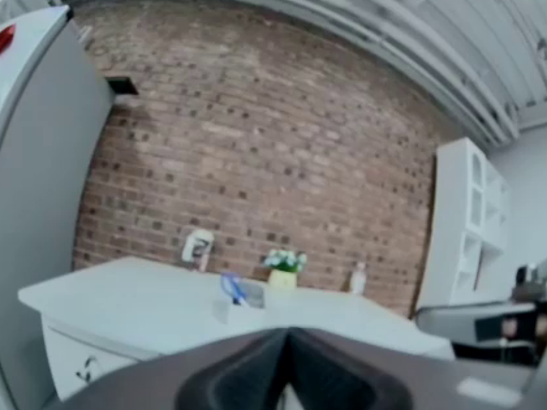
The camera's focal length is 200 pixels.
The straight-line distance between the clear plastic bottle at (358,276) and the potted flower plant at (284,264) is 0.432 m.
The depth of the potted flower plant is 0.867 m.
